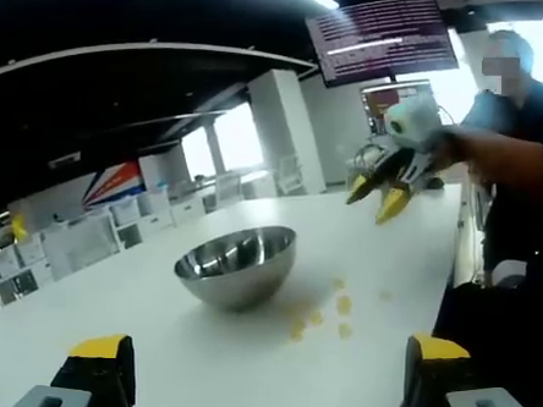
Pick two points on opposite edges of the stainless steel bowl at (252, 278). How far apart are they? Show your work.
Physical size: about 15.3 cm
Opposite edges: (188, 287), (294, 252)
Size in the image = sqrt((294 - 188)^2 + (287 - 252)^2) = 112 px
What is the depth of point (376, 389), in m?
0.181
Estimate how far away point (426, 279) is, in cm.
31.7
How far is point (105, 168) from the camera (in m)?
6.060
